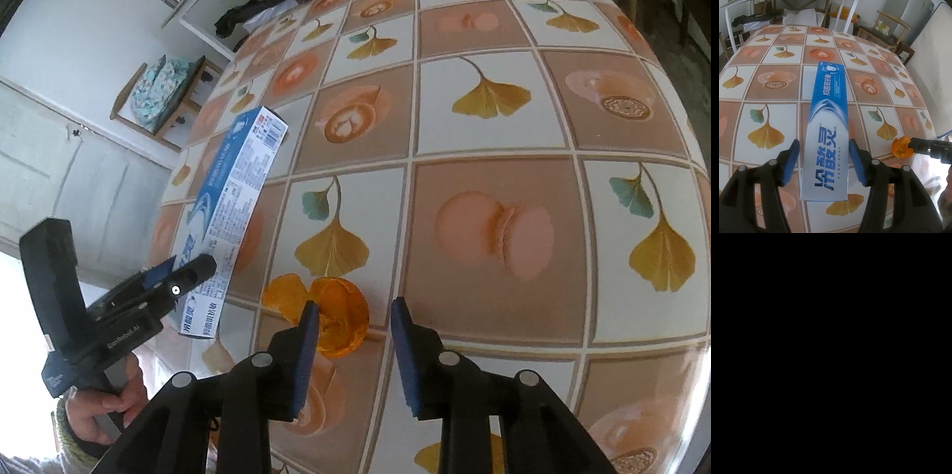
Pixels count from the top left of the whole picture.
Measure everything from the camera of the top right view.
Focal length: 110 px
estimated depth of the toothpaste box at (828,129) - 11.5cm
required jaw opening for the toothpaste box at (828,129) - 4.4cm
